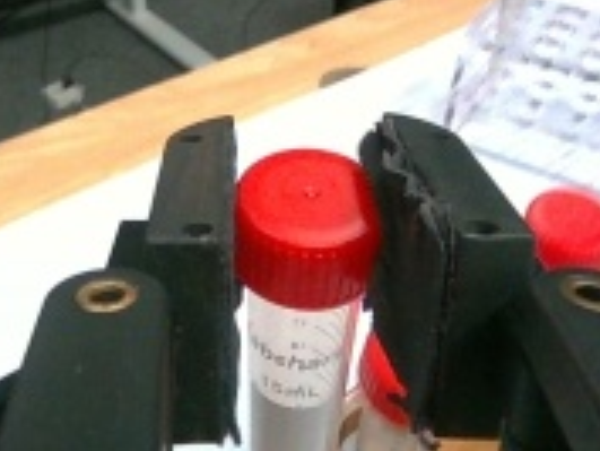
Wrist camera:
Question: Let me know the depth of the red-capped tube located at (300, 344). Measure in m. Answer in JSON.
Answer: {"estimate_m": 0.100}

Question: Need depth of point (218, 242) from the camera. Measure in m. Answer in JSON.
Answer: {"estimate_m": 0.076}

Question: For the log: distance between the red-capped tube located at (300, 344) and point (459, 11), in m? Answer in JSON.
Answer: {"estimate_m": 0.571}

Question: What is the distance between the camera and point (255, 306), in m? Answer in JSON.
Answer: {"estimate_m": 0.098}

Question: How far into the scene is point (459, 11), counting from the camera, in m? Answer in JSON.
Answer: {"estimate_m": 0.619}

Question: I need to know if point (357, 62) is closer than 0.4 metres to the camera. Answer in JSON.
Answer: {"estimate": false}

